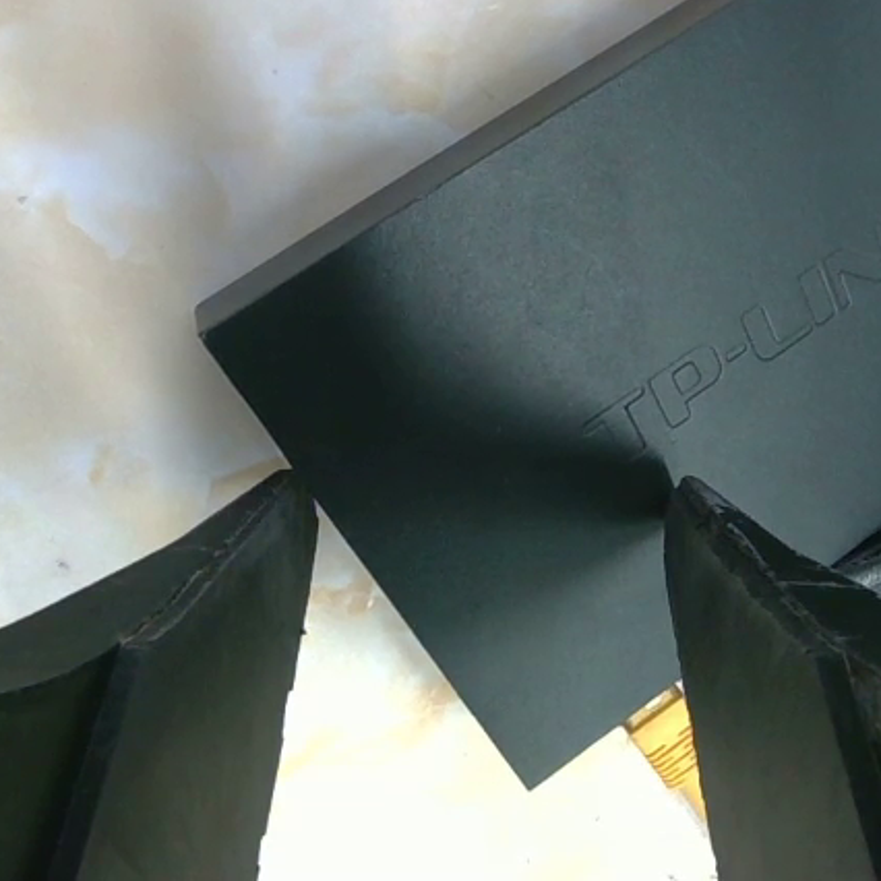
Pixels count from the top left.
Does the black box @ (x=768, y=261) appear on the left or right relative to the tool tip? right
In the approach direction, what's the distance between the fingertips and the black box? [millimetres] 29 mm
